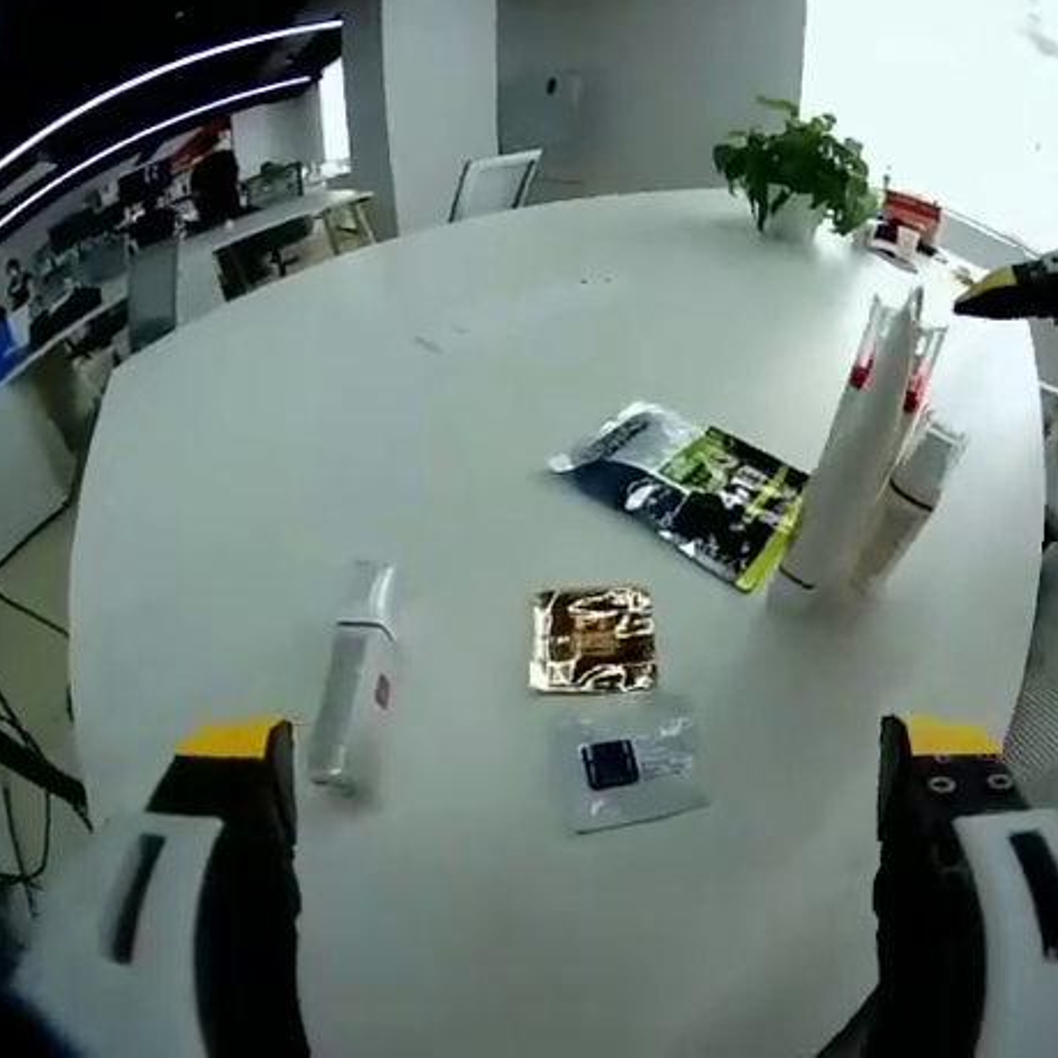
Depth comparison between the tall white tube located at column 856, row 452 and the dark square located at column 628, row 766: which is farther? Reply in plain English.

The dark square sits farther back.

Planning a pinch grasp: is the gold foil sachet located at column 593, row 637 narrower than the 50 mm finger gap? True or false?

False.

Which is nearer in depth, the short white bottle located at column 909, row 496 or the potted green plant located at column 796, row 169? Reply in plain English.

Pretty sure it's the short white bottle.

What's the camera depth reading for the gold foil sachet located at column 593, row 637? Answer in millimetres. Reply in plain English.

Estimated at 242 mm.

